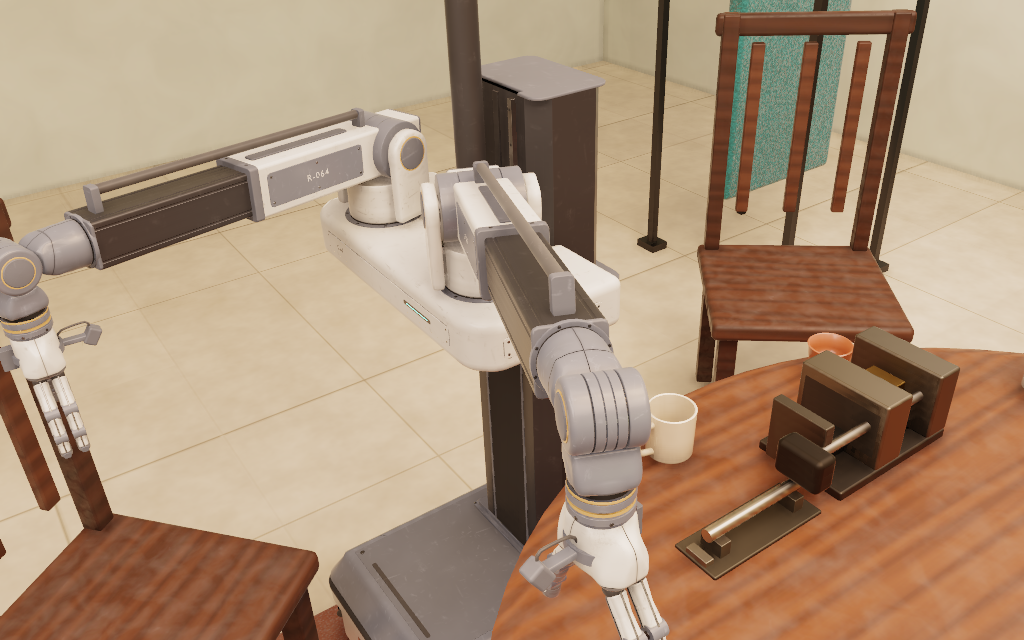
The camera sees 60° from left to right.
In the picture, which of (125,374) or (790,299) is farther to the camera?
(125,374)

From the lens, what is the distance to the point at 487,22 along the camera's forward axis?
573.3 cm

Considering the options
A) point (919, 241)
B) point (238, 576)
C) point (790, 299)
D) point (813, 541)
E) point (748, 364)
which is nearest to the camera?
point (813, 541)

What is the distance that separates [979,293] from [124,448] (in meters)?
3.100

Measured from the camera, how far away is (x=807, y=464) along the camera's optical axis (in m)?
1.238

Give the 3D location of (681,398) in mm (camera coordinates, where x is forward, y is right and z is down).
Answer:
(1420, 272, 126)

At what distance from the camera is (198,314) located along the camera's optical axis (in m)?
3.467

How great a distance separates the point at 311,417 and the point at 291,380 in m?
0.241

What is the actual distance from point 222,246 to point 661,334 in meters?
2.032

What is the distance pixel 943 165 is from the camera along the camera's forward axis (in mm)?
4479

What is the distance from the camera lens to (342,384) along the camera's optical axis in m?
3.022

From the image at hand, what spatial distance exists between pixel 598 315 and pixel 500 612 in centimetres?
56.2

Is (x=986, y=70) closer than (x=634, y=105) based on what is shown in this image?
Yes

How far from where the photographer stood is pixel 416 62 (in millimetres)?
5560

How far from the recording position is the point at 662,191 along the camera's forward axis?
4.336 metres

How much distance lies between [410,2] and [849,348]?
14.539ft

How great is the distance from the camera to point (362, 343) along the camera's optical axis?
3.241 m

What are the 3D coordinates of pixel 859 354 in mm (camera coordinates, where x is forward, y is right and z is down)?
(1471, 576, 57)

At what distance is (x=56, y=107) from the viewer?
450.7cm

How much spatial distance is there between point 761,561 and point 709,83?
484.4 centimetres

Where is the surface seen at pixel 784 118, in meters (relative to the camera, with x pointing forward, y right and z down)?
(3.339, 1.026, -0.759)

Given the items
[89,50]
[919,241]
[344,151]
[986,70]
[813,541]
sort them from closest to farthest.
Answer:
[813,541], [344,151], [919,241], [986,70], [89,50]

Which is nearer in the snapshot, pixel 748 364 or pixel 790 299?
pixel 790 299
